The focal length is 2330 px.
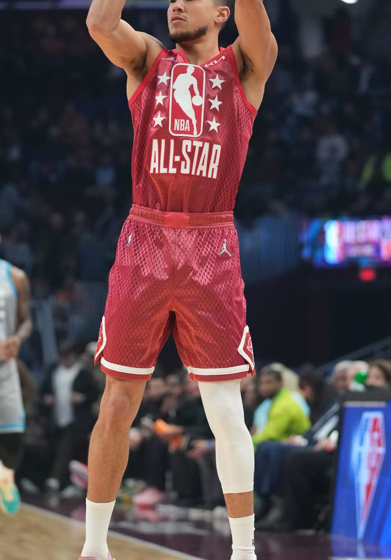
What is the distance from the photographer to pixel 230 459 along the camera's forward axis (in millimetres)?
8185

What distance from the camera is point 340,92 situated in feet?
136

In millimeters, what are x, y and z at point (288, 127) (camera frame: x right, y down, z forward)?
(1614, -2667, 40676)

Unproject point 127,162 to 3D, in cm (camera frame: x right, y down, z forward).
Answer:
(-116, -201, 3990)

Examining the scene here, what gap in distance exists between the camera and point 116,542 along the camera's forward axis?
54.3ft

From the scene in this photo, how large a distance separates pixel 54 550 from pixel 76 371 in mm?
11790

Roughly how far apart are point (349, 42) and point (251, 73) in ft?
119

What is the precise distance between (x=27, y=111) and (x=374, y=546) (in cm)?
2842

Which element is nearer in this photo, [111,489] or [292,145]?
[111,489]

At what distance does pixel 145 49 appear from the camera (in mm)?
8276

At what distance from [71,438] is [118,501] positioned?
5.42 ft

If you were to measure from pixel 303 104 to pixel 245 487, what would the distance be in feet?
109

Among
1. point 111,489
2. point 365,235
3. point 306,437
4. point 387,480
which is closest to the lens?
point 111,489

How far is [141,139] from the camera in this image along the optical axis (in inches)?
325

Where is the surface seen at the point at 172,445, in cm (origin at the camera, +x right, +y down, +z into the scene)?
(-22, 159, 2240)

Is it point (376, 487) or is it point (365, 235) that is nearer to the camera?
point (376, 487)

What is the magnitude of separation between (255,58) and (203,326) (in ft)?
3.27

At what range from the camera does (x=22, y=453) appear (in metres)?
25.8

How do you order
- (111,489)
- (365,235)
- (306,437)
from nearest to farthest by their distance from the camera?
(111,489) → (306,437) → (365,235)

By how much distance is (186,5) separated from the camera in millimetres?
8369

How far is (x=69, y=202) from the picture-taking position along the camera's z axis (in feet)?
131

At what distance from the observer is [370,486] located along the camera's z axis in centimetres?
1599

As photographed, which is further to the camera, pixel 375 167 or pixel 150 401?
pixel 375 167
